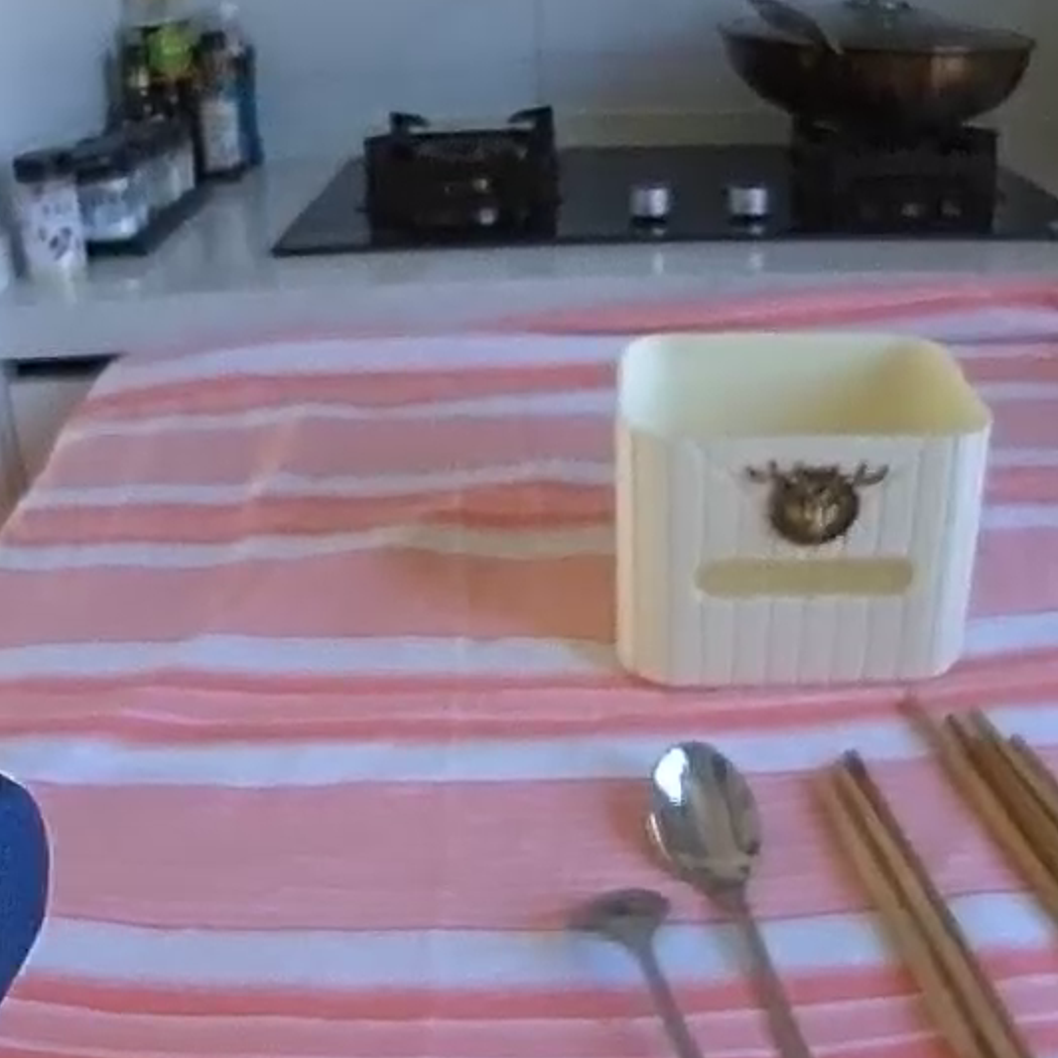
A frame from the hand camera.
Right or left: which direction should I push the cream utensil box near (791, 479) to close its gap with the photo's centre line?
Left
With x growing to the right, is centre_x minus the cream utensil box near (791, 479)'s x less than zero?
Yes
